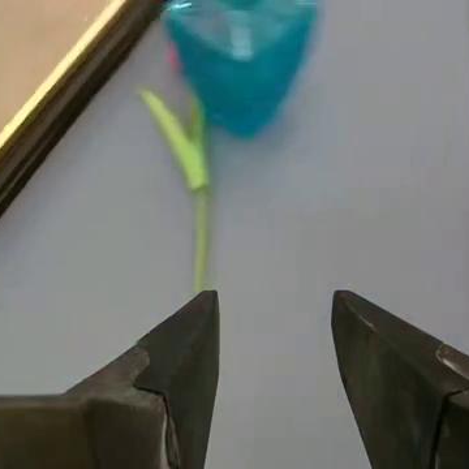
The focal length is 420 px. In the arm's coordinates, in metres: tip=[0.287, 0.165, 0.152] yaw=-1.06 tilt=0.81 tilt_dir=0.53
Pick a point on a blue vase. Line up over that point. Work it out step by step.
Blue vase: pixel (240, 38)
Spot straight below the gripper: (260, 390)
Offset right in the picture: about -0.009 m
Offset up in the picture: about 0.163 m
Picture right, in the arm's axes = (cos(yaw), sin(yaw)) = (cos(-1.06), sin(-1.06)) = (0.489, -0.872)
Picture up, in the arm's axes = (-sin(yaw), cos(yaw)) = (0.872, 0.489)
Move = offset right * picture right + offset up * picture up = -0.009 * (0.489, -0.872) + 0.163 * (0.872, 0.489) = (0.138, 0.088) m
Target = tip + move = (0.287, 0.165) + (0.138, 0.088) = (0.425, 0.253) m
Distance to move = sqrt(0.138^2 + 0.088^2) = 0.164 m
Lined up already (within 0.02 m)? 0.164 >= 0.02, so no
